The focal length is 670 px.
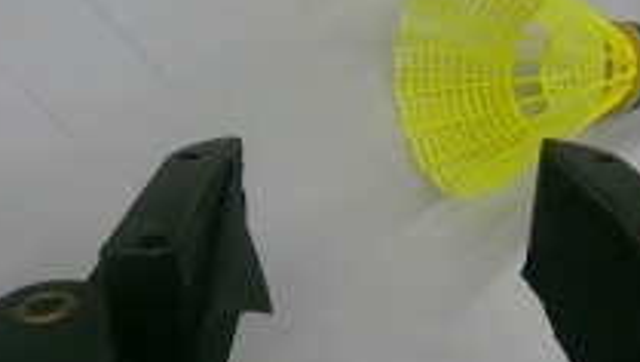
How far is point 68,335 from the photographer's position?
72mm

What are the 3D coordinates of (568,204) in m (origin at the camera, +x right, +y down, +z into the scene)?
(0.037, 0.003, 0.096)

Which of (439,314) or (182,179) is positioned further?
(439,314)

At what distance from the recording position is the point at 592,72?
0.166 meters

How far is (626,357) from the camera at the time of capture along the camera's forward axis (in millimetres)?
80

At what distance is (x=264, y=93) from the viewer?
0.199 meters

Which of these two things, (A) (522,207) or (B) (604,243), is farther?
(A) (522,207)

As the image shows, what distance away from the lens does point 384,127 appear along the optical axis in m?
0.198

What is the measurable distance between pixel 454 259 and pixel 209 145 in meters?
0.097

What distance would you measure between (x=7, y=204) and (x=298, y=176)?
0.077m

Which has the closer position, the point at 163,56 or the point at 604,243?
the point at 604,243

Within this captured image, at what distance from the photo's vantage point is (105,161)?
186 mm

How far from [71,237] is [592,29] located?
14.4 centimetres

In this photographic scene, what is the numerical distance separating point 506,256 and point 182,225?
0.415 feet

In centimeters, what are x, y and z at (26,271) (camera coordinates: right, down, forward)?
(-7.5, 2.4, 17.4)

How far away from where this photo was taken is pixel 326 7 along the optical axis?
0.211m

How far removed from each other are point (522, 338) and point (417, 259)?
3.7cm

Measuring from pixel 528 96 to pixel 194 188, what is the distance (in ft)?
0.440

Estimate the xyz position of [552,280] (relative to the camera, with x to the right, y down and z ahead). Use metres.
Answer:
(0.036, 0.016, 0.101)

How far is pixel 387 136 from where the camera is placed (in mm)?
197

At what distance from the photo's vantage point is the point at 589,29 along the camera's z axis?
0.541 ft
